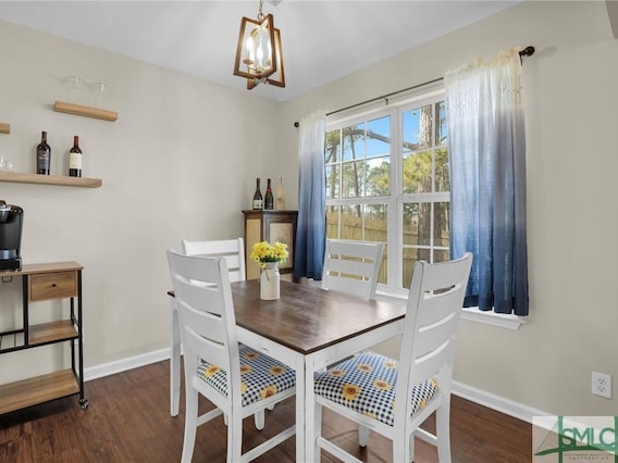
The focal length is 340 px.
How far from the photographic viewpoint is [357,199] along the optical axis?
312cm

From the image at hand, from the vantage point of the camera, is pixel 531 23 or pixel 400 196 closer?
pixel 531 23

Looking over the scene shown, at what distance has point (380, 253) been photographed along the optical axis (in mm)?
2094

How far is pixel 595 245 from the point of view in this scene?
1896 mm

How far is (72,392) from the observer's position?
2149 mm

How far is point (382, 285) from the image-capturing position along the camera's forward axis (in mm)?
2919

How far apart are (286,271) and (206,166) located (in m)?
1.27

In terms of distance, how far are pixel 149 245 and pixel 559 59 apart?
3.10m

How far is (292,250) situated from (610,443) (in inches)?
102

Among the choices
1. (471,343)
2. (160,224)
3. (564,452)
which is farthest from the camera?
(160,224)

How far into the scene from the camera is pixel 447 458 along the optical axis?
152cm

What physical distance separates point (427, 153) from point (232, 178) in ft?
6.05

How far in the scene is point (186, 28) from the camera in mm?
2376

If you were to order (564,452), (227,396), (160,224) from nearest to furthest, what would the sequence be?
1. (227,396)
2. (564,452)
3. (160,224)

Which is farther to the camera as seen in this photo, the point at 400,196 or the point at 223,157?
the point at 223,157

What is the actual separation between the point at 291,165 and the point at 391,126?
1.21m

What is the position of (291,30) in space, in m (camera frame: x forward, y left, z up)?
(2.43, 0.13, 1.42)

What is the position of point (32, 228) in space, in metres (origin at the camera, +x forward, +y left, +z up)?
(2.31, 1.92, 0.02)

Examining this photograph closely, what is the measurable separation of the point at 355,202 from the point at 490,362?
5.24 ft

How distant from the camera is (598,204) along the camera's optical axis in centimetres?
188

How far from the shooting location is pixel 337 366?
1665 mm

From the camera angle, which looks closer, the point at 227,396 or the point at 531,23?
the point at 227,396

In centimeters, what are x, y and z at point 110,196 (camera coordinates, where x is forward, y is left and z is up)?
(266, 157, 28)
